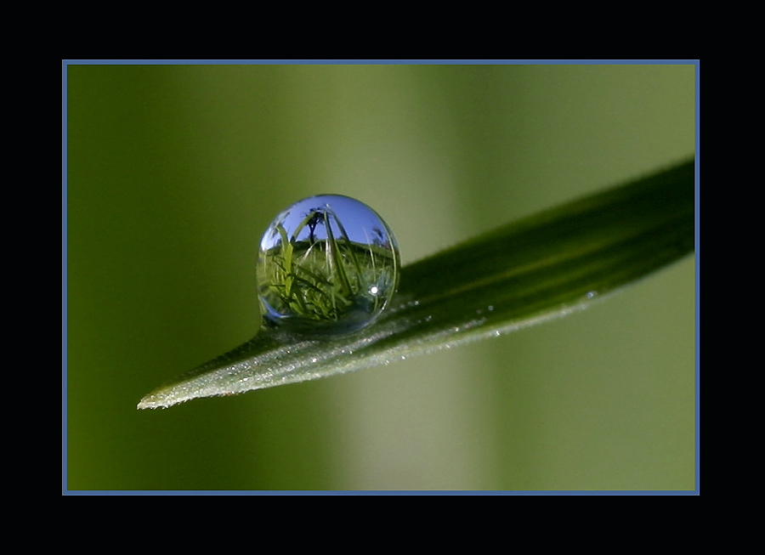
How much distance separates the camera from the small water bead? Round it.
2 cm.
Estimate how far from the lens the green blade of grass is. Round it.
2 cm.
